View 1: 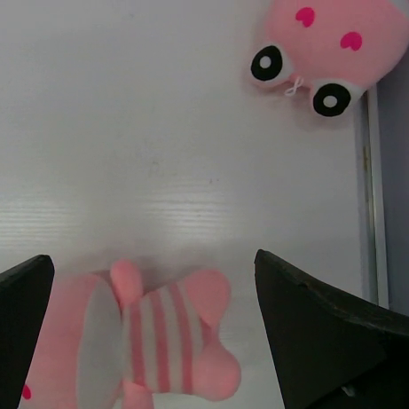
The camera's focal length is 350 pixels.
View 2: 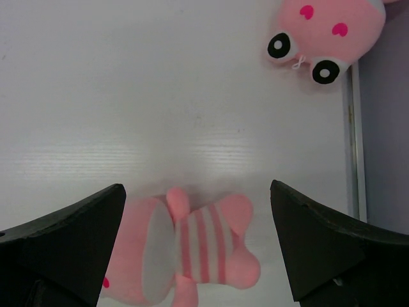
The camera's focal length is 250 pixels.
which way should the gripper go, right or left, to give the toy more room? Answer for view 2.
left
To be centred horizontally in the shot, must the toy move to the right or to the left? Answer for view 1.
left
